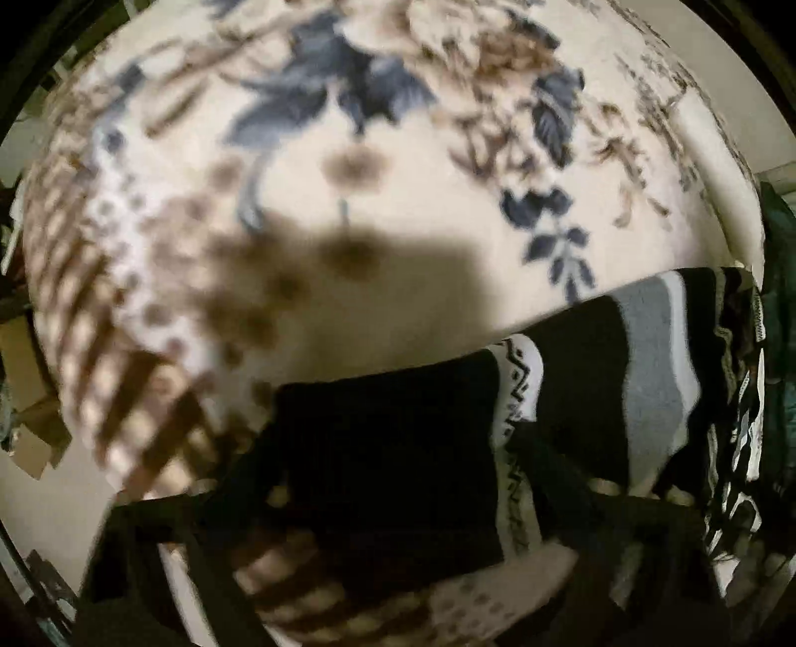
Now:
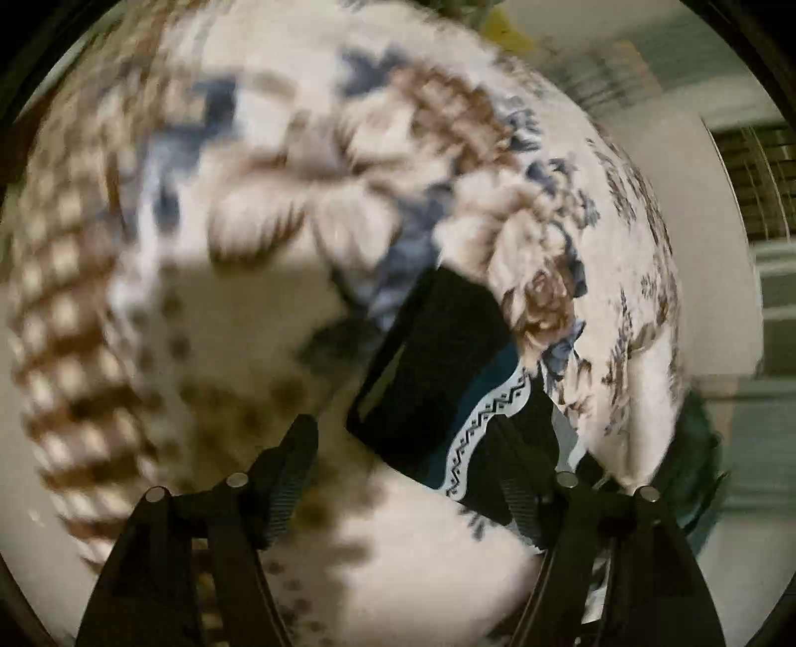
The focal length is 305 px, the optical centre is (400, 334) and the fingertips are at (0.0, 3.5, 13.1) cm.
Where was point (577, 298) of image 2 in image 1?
[553, 49]
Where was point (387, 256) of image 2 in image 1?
[290, 55]
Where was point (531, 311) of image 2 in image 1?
[491, 53]
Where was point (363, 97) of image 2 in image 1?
[237, 9]
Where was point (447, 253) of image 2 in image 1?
[352, 34]
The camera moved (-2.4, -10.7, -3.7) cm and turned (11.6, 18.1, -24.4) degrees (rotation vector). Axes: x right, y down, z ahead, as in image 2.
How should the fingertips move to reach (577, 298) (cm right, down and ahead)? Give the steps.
In image 1: (553, 49)
Lens distortion: too large to triangulate
Depth ≈ 26.2 cm
Right of the camera ≈ 17.4 cm
Down from the camera ≈ -3.5 cm
From the fingertips = (right, down, depth) - fingertips = (17.4, -3.5, 26.2) - (0.0, 3.5, 13.1) = (17.4, -7.0, 13.1) cm
If I closed now, would that point be between the fingertips? no
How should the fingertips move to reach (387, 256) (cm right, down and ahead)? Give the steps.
In image 1: (290, 55)
Lens distortion: too large to triangulate
Depth ≈ 16.4 cm
Right of the camera = (x - centre x) × depth / focal length = (387 - 400) × 16.4 / 305 = -0.7 cm
Down from the camera = (y - centre y) × depth / focal length = (256 - 334) × 16.4 / 305 = -4.2 cm
From the fingertips = (right, down, depth) - fingertips = (-0.7, -4.2, 16.4) - (0.0, 3.5, 13.1) = (-0.7, -7.7, 3.3) cm
If I closed now, would that point be between the fingertips? no
